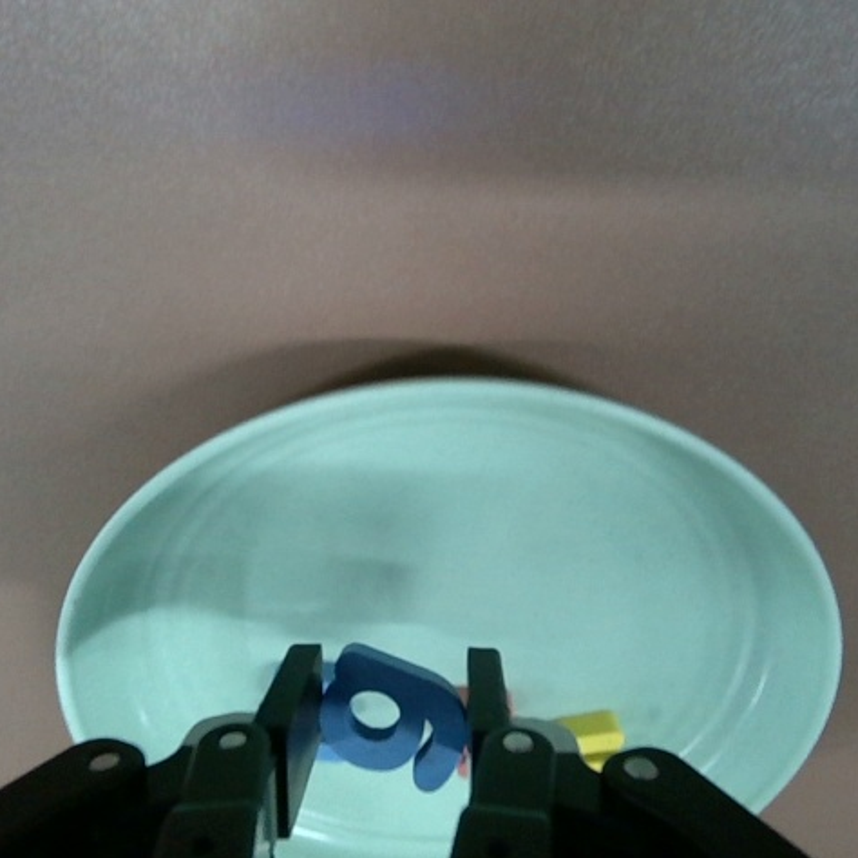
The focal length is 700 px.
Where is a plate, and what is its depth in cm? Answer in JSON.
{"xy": [420, 520], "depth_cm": 18.0}
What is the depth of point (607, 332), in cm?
15.9
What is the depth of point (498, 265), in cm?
15.1
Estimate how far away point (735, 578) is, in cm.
18.4
